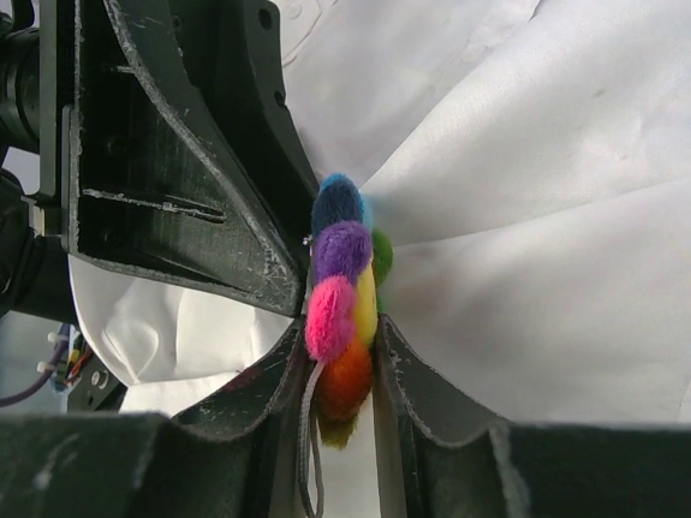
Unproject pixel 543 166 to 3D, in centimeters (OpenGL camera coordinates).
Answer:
(7.0, 3.3, -16.5)

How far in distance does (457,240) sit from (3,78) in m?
0.185

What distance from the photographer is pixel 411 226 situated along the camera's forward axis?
186mm

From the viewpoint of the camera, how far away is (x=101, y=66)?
0.469 feet

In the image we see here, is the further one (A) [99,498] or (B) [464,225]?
(B) [464,225]

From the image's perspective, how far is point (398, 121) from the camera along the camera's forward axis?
0.747 ft

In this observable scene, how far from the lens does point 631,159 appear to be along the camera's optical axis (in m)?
0.148

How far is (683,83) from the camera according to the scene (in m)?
0.143

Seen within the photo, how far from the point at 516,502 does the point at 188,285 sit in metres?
0.136

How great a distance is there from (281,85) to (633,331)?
147mm

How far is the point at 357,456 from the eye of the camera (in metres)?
0.169

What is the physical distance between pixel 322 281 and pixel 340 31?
0.227m

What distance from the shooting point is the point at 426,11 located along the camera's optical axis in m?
0.245

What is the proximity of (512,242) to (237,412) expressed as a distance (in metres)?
0.115

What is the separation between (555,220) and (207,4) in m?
0.141

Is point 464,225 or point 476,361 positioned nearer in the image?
point 476,361

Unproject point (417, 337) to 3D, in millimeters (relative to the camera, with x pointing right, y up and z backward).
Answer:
(26, -28, -169)

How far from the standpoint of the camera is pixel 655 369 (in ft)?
0.406

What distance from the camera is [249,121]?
17.1 centimetres

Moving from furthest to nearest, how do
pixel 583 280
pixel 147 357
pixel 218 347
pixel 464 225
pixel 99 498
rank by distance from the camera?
1. pixel 147 357
2. pixel 218 347
3. pixel 464 225
4. pixel 583 280
5. pixel 99 498

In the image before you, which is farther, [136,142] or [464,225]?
[464,225]

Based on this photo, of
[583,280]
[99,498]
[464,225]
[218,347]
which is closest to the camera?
[99,498]

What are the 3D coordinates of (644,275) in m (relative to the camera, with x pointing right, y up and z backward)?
(0.086, -0.005, -0.132)
